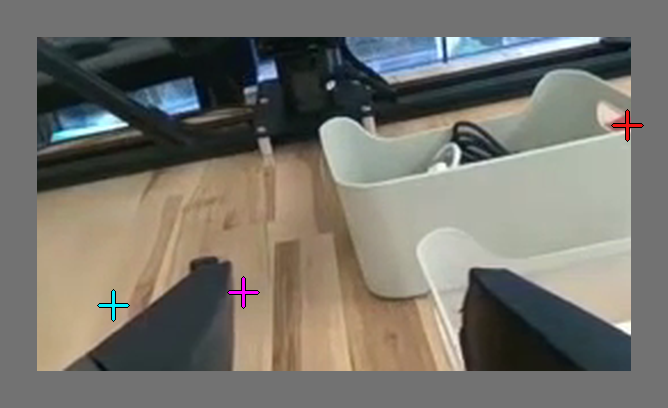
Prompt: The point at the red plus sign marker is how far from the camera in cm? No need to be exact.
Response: about 49cm

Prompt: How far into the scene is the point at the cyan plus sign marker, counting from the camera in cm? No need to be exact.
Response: about 51cm

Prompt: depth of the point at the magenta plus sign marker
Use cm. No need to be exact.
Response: about 50cm

